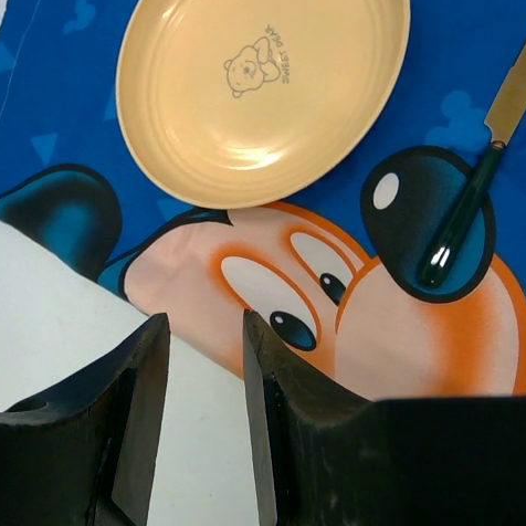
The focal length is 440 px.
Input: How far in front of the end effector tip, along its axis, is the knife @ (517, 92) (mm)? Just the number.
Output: 132
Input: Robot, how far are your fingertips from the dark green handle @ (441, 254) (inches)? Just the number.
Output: 6.2
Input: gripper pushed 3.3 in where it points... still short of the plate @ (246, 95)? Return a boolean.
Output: True
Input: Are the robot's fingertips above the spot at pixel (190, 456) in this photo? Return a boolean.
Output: True
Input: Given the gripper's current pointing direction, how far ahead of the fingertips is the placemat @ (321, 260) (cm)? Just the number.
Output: 9.5
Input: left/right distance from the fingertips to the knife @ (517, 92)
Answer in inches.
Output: right: 6.3
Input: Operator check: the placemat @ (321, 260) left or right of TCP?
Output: right
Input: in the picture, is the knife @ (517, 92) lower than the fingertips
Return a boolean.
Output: False
